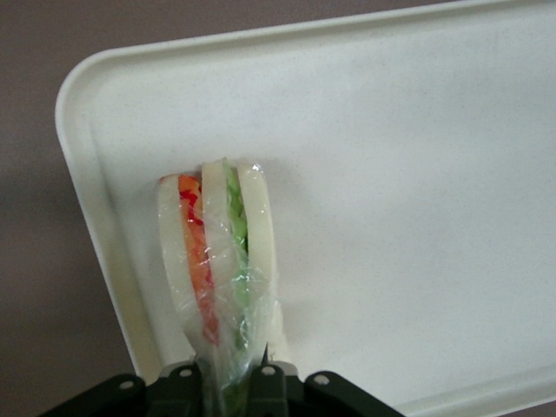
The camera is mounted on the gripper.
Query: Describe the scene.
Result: A black gripper at the bottom of the view holds a sandwich in clear wrapping, with red and green fillings showing between white layers. Below it is a pale, off-white tray with rounded corners and a raised rim. The tray rests on a brownish surface and is otherwise empty.
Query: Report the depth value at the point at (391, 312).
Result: 21.8 centimeters
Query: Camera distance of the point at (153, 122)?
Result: 17.3 centimeters
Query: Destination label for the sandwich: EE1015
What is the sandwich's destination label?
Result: EE1015
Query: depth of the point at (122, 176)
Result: 17.7 centimeters
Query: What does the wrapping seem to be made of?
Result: Clear plastic film
